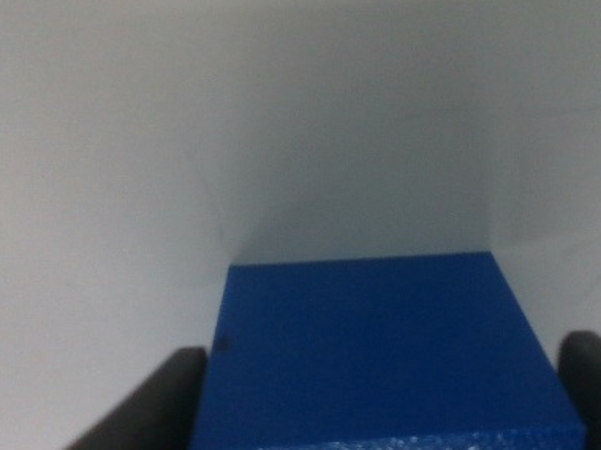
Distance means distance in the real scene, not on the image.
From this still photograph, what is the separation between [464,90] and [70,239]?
2.99 inches

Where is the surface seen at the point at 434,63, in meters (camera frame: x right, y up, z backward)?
(0.023, 0.028, -0.123)

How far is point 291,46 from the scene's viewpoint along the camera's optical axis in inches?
4.82

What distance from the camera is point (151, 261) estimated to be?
13.7 centimetres

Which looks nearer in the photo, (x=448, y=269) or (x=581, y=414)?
(x=581, y=414)

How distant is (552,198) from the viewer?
0.131 meters

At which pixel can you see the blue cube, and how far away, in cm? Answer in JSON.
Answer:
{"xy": [385, 375], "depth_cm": 10.2}

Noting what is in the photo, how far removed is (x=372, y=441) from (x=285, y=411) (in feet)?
0.041

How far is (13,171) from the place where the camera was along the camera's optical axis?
13.1cm

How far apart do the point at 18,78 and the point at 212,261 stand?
0.045 meters

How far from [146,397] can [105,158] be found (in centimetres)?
4.8

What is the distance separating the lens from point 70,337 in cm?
14.3

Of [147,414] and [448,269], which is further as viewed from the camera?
[448,269]

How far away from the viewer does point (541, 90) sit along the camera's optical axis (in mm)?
124

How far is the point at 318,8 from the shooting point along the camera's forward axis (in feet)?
0.394

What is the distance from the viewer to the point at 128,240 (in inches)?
5.34

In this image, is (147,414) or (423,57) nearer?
(147,414)

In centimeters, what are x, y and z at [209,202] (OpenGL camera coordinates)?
(-1.6, 0.4, -13.3)
